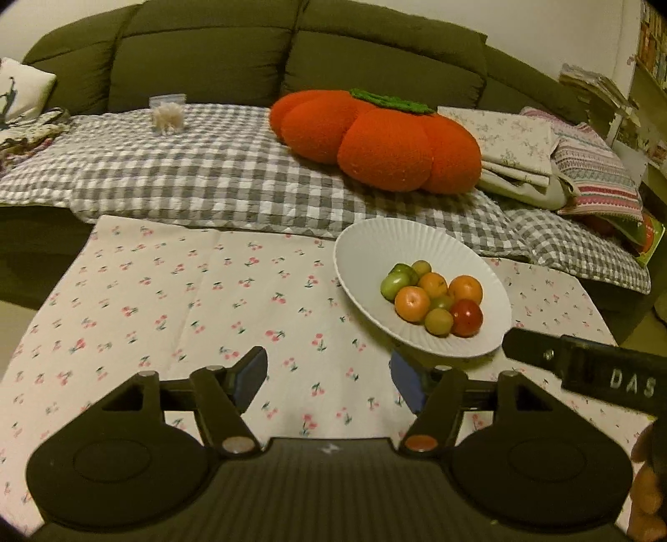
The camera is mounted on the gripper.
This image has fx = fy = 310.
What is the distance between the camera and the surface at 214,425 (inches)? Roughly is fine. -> I'd estimate 3in.
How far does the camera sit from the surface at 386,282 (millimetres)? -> Close to 322mm.
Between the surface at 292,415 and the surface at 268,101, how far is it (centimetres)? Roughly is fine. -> About 84cm apart.
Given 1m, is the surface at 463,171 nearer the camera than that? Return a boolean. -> true
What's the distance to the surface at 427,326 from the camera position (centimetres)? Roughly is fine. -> It's about 29cm away.
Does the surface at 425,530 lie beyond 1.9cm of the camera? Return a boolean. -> true
